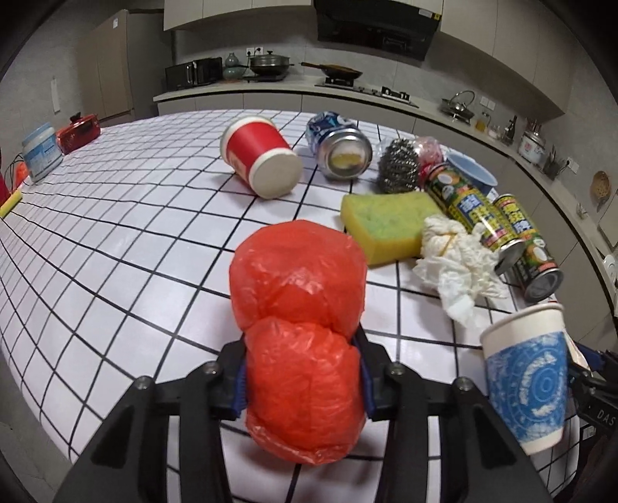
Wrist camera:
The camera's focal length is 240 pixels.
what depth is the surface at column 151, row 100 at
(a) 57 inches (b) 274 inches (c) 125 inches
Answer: a
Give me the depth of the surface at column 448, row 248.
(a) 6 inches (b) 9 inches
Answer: a
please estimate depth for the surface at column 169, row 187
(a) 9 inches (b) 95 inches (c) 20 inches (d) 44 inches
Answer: a
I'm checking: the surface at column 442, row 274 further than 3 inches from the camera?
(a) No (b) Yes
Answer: b
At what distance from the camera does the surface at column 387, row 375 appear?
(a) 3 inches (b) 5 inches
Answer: a
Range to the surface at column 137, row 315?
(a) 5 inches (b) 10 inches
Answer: a
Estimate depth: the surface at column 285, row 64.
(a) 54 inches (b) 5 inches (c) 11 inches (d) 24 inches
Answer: a
